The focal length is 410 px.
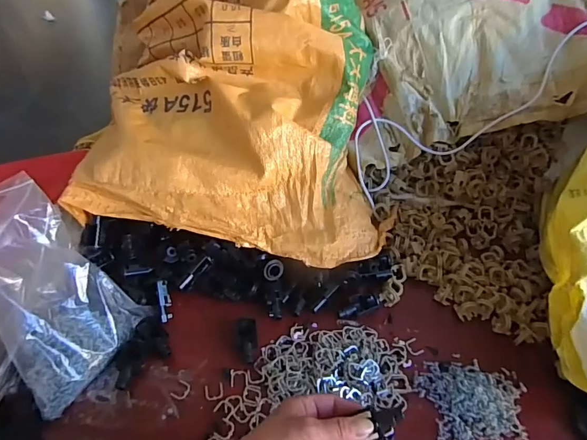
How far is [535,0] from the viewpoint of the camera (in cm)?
56.3

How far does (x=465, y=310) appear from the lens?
520mm

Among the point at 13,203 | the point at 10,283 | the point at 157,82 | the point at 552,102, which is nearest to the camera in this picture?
the point at 10,283

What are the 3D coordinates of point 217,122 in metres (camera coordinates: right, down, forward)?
(-0.101, -0.130, 0.545)

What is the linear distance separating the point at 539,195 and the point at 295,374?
43.9 cm

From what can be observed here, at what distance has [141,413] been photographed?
1.423 ft

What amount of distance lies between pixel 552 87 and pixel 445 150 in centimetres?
15.2

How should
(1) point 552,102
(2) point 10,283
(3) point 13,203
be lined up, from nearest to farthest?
(2) point 10,283, (3) point 13,203, (1) point 552,102

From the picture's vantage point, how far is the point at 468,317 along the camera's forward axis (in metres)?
0.52

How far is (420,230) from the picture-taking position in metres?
0.59

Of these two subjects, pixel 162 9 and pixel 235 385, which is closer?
pixel 235 385

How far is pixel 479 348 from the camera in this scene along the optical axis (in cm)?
49.4

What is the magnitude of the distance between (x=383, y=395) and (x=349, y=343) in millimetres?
67

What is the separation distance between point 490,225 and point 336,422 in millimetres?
415

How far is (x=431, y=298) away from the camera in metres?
0.54

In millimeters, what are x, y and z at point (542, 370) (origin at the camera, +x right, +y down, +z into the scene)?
(285, 173, 473)

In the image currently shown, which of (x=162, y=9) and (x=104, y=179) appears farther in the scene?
(x=162, y=9)

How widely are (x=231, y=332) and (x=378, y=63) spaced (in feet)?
1.41

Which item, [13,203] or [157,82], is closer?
[13,203]

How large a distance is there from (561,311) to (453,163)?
258 millimetres

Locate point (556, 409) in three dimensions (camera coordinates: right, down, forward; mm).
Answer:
(284, 204, 445)

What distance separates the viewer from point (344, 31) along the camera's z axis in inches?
22.35

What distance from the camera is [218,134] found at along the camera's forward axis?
539 mm
